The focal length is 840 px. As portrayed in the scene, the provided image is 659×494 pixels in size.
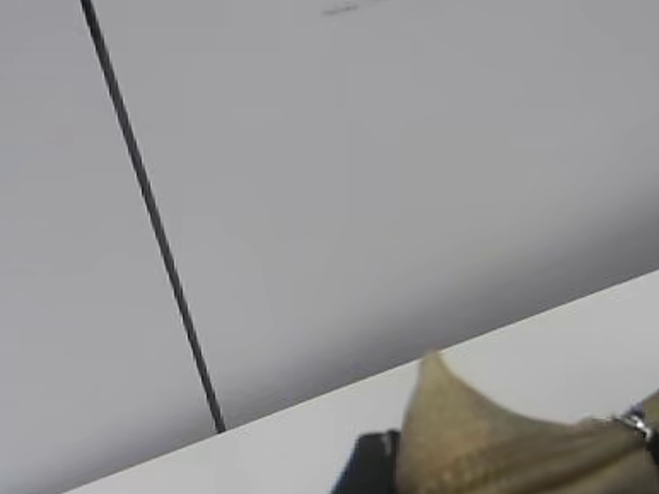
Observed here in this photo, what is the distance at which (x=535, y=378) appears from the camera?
51.5 centimetres

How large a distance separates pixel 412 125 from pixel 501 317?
7.04 inches

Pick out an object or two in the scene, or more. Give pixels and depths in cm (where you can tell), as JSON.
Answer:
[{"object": "zipper", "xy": [639, 426]}, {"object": "yellow bag", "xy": [495, 464], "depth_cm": 9.6}]

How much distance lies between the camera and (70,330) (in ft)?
1.602

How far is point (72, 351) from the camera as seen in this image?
0.494m

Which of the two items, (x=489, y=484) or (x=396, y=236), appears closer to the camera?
(x=489, y=484)

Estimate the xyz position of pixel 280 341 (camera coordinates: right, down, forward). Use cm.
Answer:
(-3.1, 6.1, 54.9)

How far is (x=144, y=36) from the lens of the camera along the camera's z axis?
17.19 inches

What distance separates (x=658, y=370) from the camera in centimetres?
50.2

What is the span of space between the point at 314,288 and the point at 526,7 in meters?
0.219

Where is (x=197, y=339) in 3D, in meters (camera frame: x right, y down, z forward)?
(-0.081, 0.057, 0.524)

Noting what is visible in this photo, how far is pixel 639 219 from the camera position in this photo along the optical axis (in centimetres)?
63.3

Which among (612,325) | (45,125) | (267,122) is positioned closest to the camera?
(45,125)

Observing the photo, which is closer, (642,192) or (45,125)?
(45,125)

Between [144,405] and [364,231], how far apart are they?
0.570 feet

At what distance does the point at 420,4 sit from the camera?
487 mm

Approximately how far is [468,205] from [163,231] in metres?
0.204

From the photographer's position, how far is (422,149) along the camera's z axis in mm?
529
